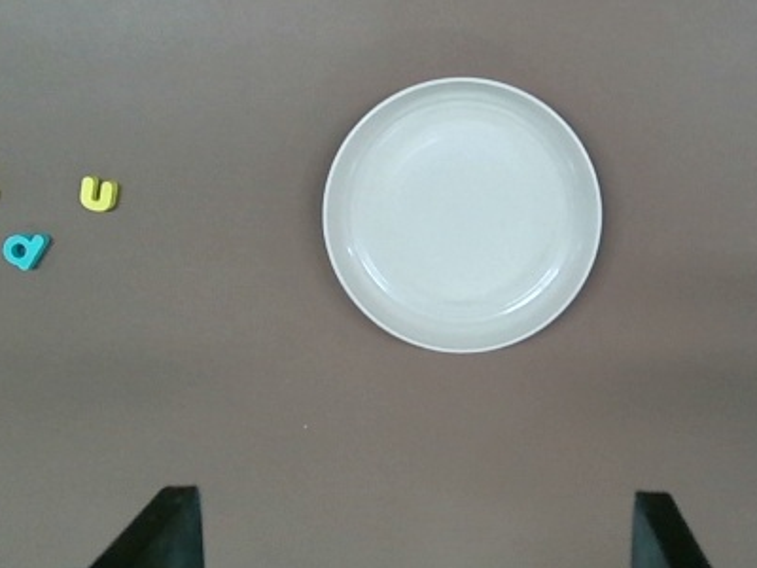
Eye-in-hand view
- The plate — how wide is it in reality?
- The width of the plate is 197 mm.
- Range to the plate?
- The camera sees the plate at a depth of 537 mm.
